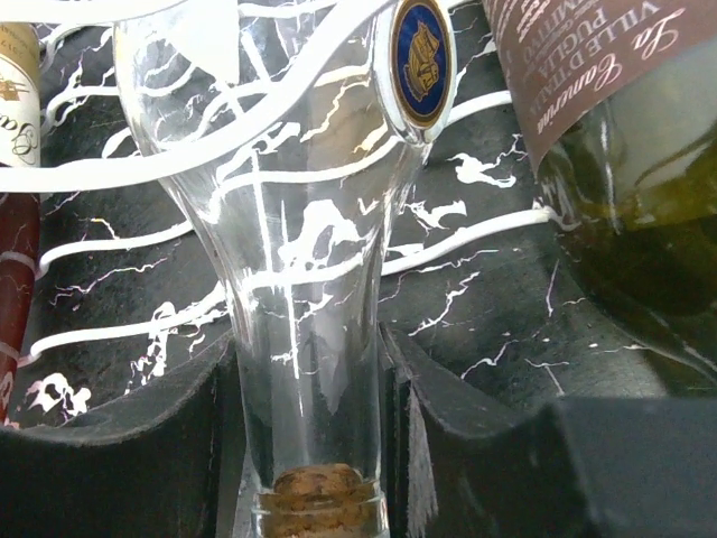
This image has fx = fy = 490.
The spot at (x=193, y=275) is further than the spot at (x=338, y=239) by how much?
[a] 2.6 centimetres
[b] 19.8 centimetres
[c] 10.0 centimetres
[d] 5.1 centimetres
c
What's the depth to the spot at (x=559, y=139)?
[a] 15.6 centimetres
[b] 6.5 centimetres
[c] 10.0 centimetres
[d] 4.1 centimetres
c
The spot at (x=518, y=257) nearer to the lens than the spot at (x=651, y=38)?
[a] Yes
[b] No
b
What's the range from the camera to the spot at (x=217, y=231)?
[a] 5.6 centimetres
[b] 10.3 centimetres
b
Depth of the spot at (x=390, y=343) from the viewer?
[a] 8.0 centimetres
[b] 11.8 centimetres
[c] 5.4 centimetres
b
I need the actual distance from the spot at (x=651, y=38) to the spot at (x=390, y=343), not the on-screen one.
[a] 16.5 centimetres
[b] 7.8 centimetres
b
